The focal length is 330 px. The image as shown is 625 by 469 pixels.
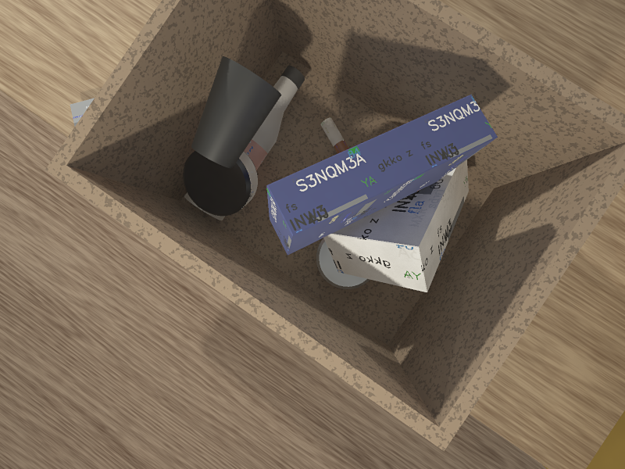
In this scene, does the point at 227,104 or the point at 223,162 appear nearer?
the point at 227,104

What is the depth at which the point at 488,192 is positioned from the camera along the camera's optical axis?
1.564ft

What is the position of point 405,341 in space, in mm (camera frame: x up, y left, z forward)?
(-138, -120, 426)

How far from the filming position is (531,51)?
1.590 ft

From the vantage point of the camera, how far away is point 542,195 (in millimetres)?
335

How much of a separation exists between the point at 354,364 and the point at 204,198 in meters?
0.257

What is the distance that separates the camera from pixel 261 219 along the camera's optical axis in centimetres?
49.0

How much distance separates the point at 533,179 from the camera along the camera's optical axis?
0.378m

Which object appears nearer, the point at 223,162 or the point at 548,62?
the point at 223,162

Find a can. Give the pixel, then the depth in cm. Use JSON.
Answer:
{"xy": [219, 184], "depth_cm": 38.7}

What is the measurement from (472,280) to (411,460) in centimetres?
107.0

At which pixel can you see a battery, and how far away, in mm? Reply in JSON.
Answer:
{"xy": [334, 135], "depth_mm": 471}

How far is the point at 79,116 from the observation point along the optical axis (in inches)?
18.99

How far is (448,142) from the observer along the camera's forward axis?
0.786 feet

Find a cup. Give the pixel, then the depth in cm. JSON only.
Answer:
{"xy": [233, 112], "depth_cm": 31.2}

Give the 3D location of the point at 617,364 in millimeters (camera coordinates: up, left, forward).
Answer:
(-183, -429, 463)

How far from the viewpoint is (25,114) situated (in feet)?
4.063

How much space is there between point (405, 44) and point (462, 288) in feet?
0.861

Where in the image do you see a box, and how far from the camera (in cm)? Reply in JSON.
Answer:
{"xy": [375, 173], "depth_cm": 22.9}

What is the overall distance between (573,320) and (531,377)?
10.2 centimetres

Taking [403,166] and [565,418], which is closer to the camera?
[403,166]
